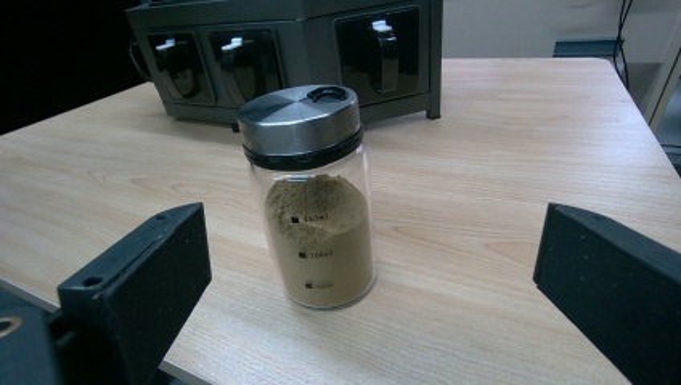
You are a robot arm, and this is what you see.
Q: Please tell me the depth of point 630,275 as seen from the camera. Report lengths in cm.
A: Roughly 6.7 cm from the viewpoint.
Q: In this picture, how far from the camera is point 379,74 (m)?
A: It's 0.323 m away.
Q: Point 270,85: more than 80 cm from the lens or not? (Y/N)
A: N.
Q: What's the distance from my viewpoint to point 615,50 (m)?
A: Roughly 1.346 m.
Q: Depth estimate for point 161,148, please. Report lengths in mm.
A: 410 mm or so.
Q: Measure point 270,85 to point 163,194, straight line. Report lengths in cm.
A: Looks like 14.4 cm.
